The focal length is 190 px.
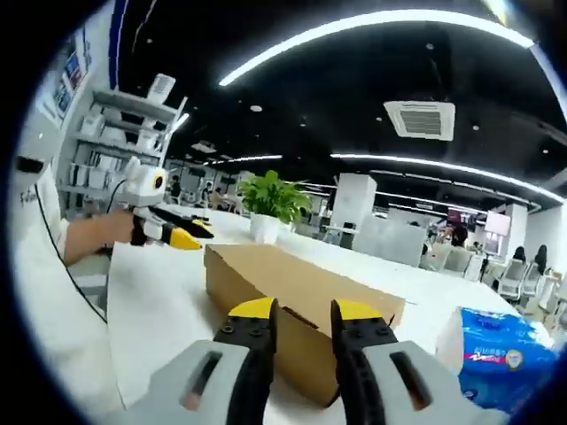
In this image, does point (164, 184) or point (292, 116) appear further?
point (292, 116)

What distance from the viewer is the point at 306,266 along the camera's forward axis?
29.9 cm

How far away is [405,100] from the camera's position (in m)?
1.710

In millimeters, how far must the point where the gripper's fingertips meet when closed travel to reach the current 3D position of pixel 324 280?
124

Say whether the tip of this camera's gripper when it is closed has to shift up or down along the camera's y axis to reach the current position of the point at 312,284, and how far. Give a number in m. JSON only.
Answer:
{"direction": "down", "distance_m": 0.031}

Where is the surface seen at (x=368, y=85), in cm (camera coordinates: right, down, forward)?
(90.8, -168.8, 185.6)

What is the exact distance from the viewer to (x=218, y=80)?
2.179m

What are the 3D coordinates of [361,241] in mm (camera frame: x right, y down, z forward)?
(426, 172, 1204)

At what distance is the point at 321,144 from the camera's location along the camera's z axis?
4126mm

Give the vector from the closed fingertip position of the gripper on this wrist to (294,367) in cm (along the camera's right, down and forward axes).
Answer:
(-1.6, 9.9, 1.6)

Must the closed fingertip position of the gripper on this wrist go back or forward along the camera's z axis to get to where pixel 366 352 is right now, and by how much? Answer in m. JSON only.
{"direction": "back", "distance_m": 0.073}

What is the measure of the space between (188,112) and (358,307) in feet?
15.375

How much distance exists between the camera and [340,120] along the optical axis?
2.934 m

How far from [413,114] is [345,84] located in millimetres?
994

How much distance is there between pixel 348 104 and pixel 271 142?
255.9 cm

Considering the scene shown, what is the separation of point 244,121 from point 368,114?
2.577m

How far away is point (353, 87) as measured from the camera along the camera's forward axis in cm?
199.2

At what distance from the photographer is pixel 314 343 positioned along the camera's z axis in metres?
0.127

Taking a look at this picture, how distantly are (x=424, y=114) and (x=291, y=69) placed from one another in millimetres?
1848

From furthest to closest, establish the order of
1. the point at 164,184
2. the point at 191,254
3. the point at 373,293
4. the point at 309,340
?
the point at 191,254 → the point at 164,184 → the point at 373,293 → the point at 309,340

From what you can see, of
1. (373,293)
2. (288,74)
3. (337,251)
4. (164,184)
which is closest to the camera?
(373,293)

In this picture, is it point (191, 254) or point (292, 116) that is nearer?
point (191, 254)

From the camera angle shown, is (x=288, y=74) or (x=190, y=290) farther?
(x=288, y=74)

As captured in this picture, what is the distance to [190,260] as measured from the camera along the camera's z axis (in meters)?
0.414

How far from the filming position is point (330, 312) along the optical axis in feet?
0.521

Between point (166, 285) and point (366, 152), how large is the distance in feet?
14.288

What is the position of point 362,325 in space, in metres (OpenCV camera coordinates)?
(0.031, 0.053, 0.075)
